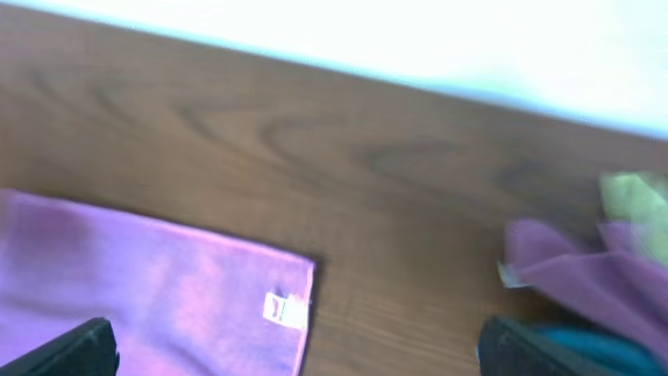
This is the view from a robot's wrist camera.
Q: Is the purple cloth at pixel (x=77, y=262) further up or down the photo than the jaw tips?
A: Up.
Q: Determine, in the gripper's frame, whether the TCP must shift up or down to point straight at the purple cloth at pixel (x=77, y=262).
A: Down.
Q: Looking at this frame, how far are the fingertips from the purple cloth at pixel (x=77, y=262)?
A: Around 33.4 cm.
